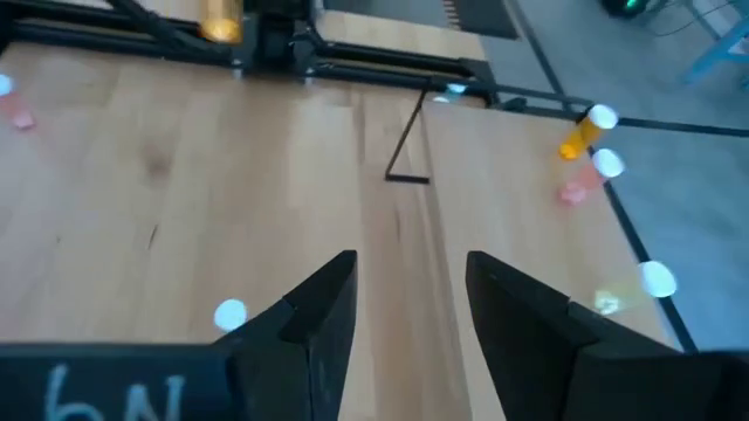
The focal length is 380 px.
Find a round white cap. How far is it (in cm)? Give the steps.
Pixel: (659, 280)
Edges: (655, 261), (662, 298)
Size in the image = √((662 − 655)² + (298 − 261)²) = 38 px
Physical size ≈ 2.7 cm
Depth = focal length × physical size / size in the image = 380 × 2.7 / 38 = 27.0 cm
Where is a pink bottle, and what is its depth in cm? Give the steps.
Pixel: (604, 168)
Edges: (558, 198), (617, 156)
Size in the image = √((617 − 558)² + (198 − 156)²) = 72 px
Physical size ≈ 6.6 cm
Depth = focal length × physical size / size in the image = 380 × 6.6 / 72 = 34.8 cm
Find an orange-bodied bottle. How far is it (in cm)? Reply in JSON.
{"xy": [599, 122], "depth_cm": 36.5}
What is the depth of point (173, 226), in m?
0.426
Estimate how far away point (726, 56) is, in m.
2.357
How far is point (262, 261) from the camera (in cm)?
42.9
